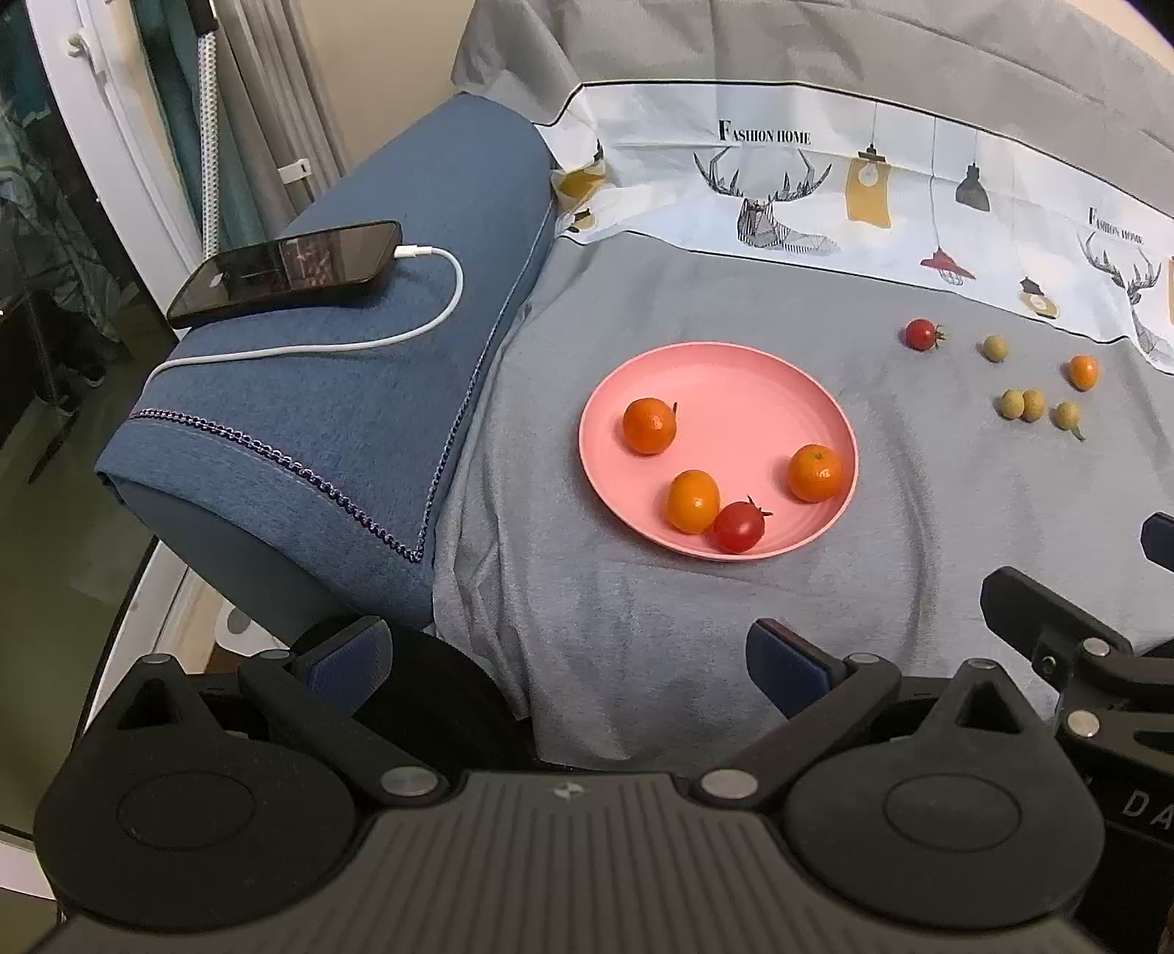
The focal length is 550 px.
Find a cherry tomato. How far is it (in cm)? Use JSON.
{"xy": [739, 525], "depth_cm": 32.5}
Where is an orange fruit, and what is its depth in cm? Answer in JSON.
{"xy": [813, 472], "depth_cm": 33.8}
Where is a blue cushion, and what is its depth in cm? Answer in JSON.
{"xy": [328, 459], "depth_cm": 25.4}
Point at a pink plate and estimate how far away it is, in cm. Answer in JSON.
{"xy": [711, 379], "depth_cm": 42.8}
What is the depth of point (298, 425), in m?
0.249
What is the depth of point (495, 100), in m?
0.559
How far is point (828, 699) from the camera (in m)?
0.079
